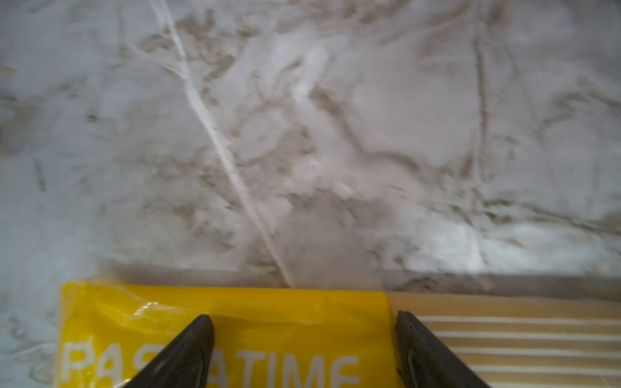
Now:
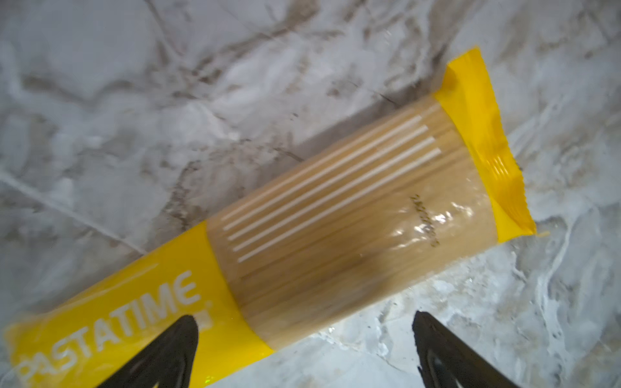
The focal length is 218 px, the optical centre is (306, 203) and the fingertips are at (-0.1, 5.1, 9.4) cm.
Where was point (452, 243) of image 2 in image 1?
out of view
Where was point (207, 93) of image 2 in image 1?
[486, 230]
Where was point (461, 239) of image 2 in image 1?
out of view
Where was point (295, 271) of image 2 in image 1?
out of view
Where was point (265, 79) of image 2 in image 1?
[548, 257]
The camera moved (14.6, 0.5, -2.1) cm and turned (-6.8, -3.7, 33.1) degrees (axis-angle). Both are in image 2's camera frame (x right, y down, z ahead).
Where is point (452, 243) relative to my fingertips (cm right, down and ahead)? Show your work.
In image 1: out of view, so can't triangulate
Estimated depth ≈ 11.0 cm
Right of the camera = (x - centre x) · depth / focal length = (452 - 306) · 11.0 / 218 = 7.4 cm
Down from the camera = (y - centre y) · depth / focal length = (243 - 203) · 11.0 / 218 = 2.0 cm
From the fingertips = (right, down, depth) - fingertips = (7.4, 2.0, 11.0) - (-0.1, 5.1, 9.4) = (7.5, -3.1, 1.6) cm
Between the fingers? no
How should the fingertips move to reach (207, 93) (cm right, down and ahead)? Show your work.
In image 1: (486, 230)
Lens distortion: small
Without the rotation = (486, 230) rotated by (6.8, 3.7, -33.1) degrees = (491, 91)
Parallax in x = 491 - 207 = 284 px
Pixels from centre = 491 - 306 = 185 px
Depth = (focal length · move right - pixels from centre · move ahead) / parallax = (218 · 14.6 - 185 · (-2.1)) / 284 = (3182.8 - (-388.5)) / 284 = 3571.3 / 284 = 12.6 cm
Right of the camera ≈ -5.7 cm
Down from the camera ≈ -6.0 cm
From the fingertips = (right, down, depth) - fingertips = (-5.7, -6.0, 12.6) - (-0.1, 5.1, 9.4) = (-5.6, -11.1, 3.2) cm
Between the fingers? no
